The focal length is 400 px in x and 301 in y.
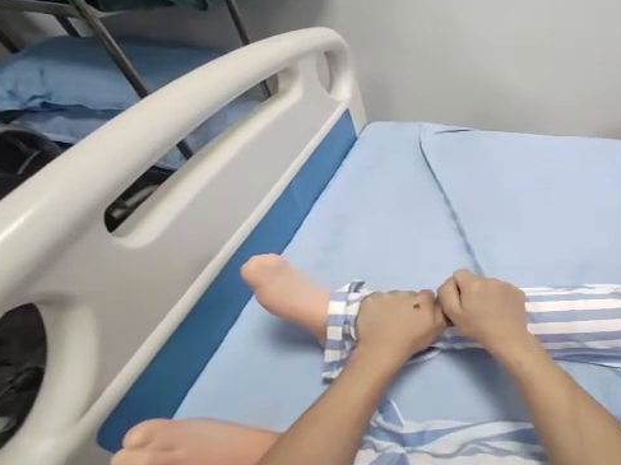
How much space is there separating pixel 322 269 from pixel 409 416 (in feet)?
0.904

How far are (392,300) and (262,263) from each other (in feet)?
0.446

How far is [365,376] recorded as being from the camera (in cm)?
33.8

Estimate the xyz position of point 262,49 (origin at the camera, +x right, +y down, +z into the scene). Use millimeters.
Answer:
(-48, -290, 546)

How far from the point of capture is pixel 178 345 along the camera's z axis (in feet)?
1.512

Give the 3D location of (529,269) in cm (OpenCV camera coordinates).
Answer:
(30.6, 7.1, 50.9)

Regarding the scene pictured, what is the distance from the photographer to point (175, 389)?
18.24 inches

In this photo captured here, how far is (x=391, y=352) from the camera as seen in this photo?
0.359m

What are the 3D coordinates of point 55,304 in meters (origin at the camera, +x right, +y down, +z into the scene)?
(-0.168, 0.069, 0.367)

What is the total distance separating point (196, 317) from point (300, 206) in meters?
0.270

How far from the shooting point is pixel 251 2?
3.619 feet

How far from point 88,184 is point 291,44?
37.2 centimetres

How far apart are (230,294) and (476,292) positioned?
0.954ft

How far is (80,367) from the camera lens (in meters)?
0.382

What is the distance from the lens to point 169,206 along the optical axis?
0.440 m

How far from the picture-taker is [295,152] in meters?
0.619

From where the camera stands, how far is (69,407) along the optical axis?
0.378 metres
